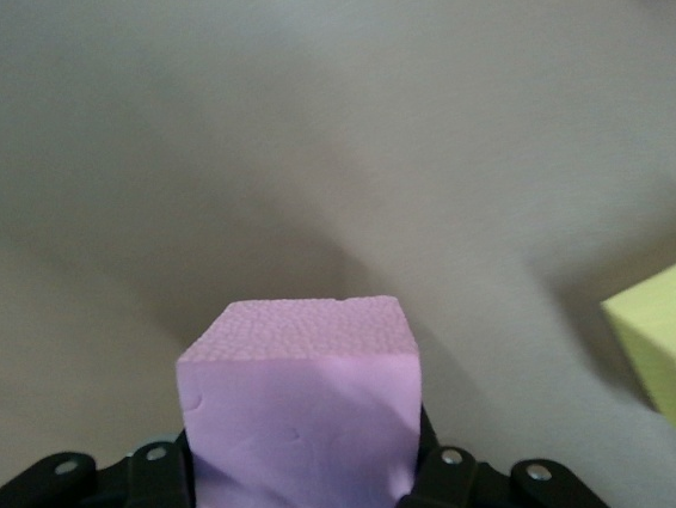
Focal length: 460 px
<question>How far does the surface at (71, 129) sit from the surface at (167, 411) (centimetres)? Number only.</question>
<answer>14.0</answer>
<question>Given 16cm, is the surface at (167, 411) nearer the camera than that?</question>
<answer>no</answer>
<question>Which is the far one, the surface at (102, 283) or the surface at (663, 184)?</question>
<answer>surface at (102, 283)</answer>
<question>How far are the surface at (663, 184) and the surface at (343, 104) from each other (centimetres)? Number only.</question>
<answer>13.1</answer>
